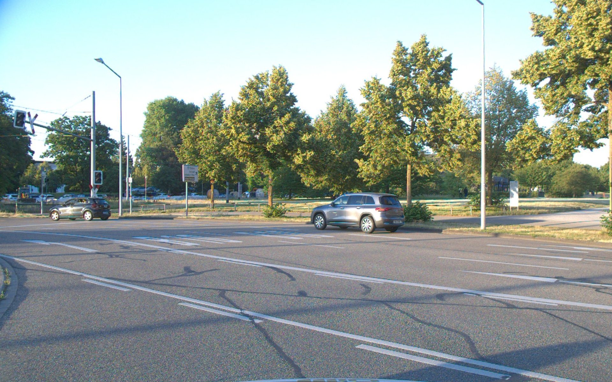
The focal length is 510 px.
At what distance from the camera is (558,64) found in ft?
64.4

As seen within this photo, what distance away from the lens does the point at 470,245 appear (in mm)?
16322

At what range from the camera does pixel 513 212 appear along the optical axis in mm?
32252

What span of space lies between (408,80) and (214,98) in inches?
933

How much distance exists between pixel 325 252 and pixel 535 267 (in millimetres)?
5199

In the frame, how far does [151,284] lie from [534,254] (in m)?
10.4

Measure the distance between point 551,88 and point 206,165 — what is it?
1162 inches

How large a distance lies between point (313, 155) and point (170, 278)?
76.8 ft

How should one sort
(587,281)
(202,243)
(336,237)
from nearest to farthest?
(587,281) → (202,243) → (336,237)

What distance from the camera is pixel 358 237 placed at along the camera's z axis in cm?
1892

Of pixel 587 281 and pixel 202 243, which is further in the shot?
pixel 202 243

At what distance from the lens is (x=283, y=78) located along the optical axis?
33258 mm

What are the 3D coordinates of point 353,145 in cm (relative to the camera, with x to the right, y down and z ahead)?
(339, -324, 4111)

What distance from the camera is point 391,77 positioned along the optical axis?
84.4 feet

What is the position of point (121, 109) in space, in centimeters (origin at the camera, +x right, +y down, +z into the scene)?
(-1361, -539, 3691)

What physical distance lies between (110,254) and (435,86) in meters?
18.4

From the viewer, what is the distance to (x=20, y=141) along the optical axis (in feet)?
192

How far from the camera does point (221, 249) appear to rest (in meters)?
14.4

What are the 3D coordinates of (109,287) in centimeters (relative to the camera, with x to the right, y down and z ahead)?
(-326, 154, 835)

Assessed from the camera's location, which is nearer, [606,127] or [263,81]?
[606,127]

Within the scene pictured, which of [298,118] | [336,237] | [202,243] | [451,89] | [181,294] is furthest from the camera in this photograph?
[298,118]

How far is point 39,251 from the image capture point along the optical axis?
13.7 meters

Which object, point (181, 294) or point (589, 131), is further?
point (589, 131)
